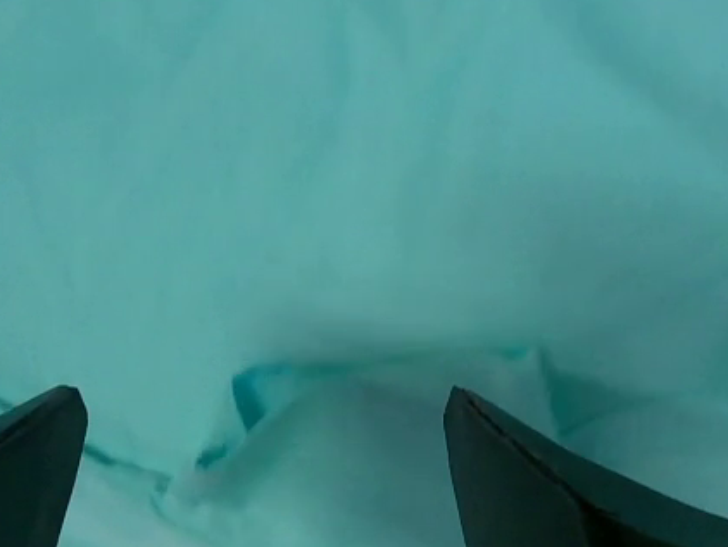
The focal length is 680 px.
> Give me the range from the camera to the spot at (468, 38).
0.214 m
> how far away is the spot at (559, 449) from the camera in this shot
0.110 m
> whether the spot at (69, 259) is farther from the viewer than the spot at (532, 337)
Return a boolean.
true
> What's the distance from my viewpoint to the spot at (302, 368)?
0.251 m
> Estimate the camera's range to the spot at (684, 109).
0.199 m
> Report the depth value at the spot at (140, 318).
0.271 m
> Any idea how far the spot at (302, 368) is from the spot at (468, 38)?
0.124 m
